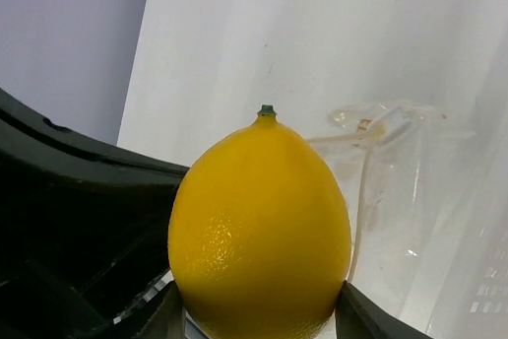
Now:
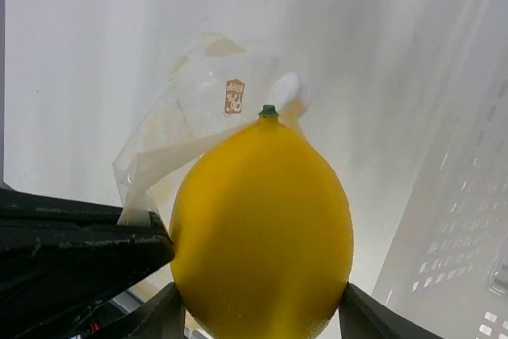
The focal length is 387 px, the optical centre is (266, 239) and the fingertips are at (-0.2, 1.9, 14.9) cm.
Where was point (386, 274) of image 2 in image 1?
[443, 299]
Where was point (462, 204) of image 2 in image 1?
out of view
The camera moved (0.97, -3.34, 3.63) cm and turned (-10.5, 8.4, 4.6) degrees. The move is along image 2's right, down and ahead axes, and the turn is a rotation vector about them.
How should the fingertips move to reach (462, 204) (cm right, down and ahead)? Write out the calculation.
Same point in image 1: out of view, so can't triangulate
Depth by eye: about 24.7 cm
Right of the camera = (x - centre x) * depth / focal length = (462 - 266) * 24.7 / 387 = 12.5 cm
Down from the camera = (y - centre y) * depth / focal length = (204 - 239) * 24.7 / 387 = -2.2 cm
From the fingertips = (right, down, depth) - fingertips = (12.5, -2.2, 24.7) - (-0.2, 1.9, 14.9) = (12.7, -4.1, 9.8) cm
Is that point where the fingertips would close? no
